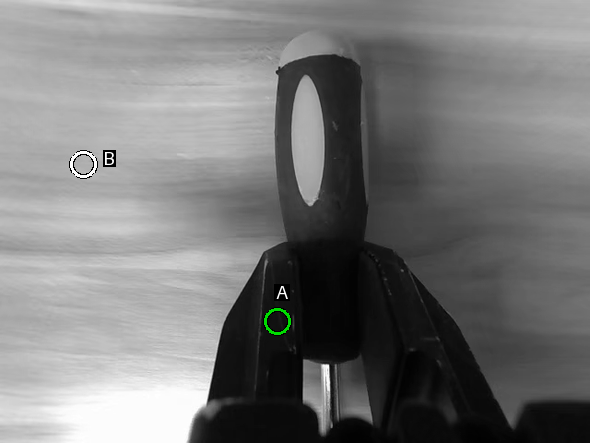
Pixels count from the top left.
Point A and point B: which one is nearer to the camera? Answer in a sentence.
I'd say point A.
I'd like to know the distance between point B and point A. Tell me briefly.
Looks like 0.089 m.
